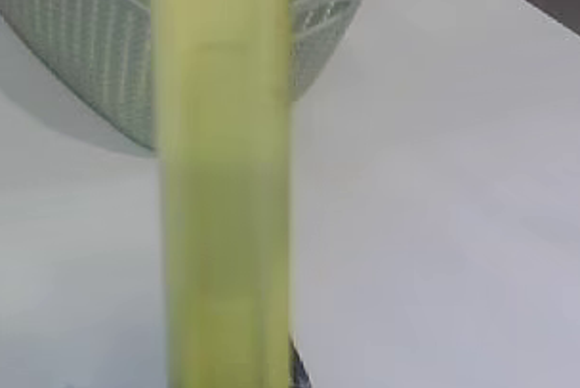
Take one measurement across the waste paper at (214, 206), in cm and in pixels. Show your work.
Actual size ≈ 1.4 cm
Endpoints: (163, 208), (291, 204)
Apparent size = sqrt((291 - 163)^2 + (208 - 204)^2) = 128 px
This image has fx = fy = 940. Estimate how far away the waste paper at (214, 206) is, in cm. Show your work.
Depth = focal length * actual size / apparent size = 940 * 1.4 / 128 = 10.3 cm
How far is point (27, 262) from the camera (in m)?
0.43
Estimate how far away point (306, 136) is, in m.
0.53
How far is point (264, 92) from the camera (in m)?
0.10
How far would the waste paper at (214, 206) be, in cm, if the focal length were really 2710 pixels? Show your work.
Depth = focal length * actual size / apparent size = 2710 * 1.4 / 128 = 29.6 cm
